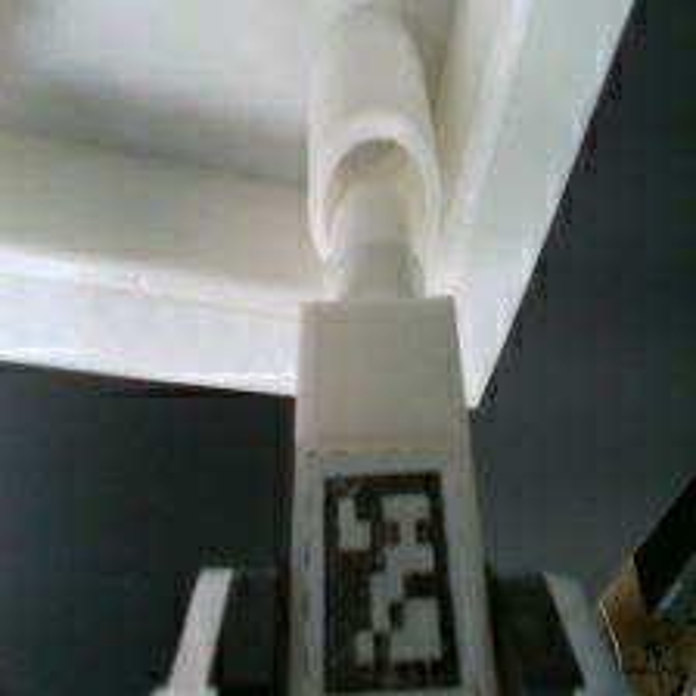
**Question:** From the viewpoint of this shot, is the spot at (x=262, y=461) under 400 mm away? Return a boolean.
**Answer:** true

**Question:** The spot at (x=271, y=433) — depth?
**Answer:** 211 mm

**Question:** What's the distance from my viewpoint to the spot at (x=94, y=421)?
**Answer:** 201 mm

**Question:** Work out how far the spot at (x=144, y=327) is from the camera's viewpoint.
**Answer:** 138 mm

**Question:** Okay, the spot at (x=119, y=660) versus the spot at (x=595, y=191): which one's closer to the camera?
**Answer:** the spot at (x=595, y=191)

